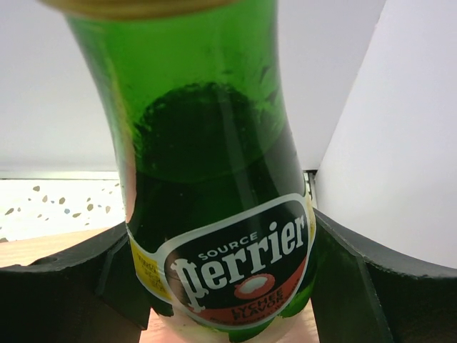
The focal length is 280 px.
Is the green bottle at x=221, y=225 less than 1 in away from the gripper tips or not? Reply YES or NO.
NO.
